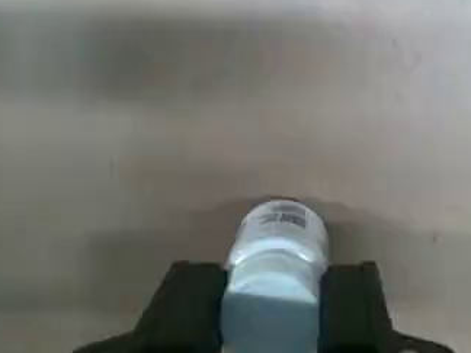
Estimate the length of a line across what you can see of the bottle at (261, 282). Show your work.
True span ≈ 2.2 cm
Endpoints: (228, 278), (319, 290)
Span in the image = √((319 − 228)² + (290 − 278)²) = 92 px
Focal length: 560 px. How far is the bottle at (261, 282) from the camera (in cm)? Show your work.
Depth = focal length × true span ÷ span in the image = 560 × 2.2 ÷ 92 = 13.4 cm
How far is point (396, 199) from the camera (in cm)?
20.2
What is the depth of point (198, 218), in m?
0.204
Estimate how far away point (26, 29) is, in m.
0.194
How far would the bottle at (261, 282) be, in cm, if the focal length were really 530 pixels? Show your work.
Depth = focal length × true span ÷ span in the image = 530 × 2.2 ÷ 92 = 12.7 cm
